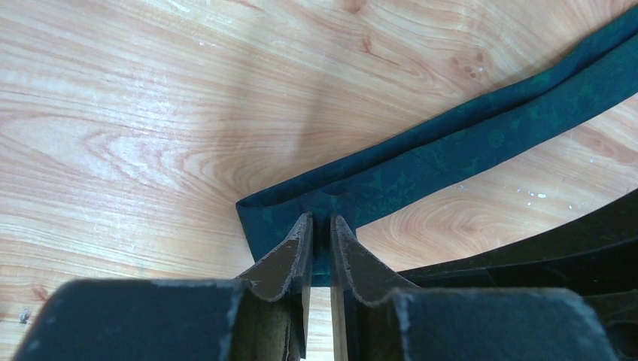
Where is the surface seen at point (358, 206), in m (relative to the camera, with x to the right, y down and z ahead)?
(0.019, 0.014, 0.188)

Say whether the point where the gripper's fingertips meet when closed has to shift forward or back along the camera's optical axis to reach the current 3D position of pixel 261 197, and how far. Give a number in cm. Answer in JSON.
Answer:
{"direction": "forward", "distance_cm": 2.9}

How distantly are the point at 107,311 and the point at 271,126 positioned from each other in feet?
0.482

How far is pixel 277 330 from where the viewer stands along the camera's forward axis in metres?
0.050

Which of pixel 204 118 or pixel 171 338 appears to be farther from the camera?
pixel 204 118

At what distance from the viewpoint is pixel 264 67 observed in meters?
0.164

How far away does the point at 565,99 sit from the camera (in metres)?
0.222

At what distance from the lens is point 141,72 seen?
147 mm

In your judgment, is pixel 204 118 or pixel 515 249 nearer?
pixel 515 249

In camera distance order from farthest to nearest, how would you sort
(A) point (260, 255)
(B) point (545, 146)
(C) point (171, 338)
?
(B) point (545, 146) > (A) point (260, 255) > (C) point (171, 338)

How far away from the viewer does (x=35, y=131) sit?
14.0 centimetres

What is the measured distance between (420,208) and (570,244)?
0.386ft

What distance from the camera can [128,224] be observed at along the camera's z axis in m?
0.162

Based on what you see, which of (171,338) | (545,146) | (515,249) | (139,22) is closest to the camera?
(171,338)

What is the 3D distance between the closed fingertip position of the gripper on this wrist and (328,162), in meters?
0.049

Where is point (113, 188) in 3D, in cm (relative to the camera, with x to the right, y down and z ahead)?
(-10.2, 0.3, 15.6)

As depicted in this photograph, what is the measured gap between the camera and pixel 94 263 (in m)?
0.161

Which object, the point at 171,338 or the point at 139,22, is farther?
the point at 139,22

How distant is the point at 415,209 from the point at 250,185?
0.110 meters

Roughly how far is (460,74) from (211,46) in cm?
14.7

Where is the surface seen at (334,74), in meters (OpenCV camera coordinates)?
(0.005, -0.059, 0.176)

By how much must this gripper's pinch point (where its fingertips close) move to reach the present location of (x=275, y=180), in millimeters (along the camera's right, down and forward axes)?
(-26, -19, 31)

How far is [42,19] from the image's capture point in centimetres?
13.1

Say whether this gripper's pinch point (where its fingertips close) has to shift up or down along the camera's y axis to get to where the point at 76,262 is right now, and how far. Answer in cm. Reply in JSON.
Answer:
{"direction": "down", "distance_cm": 2.2}

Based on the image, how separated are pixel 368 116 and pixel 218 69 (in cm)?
8.5

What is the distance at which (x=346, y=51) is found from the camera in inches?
6.89

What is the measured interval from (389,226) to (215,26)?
0.498ft
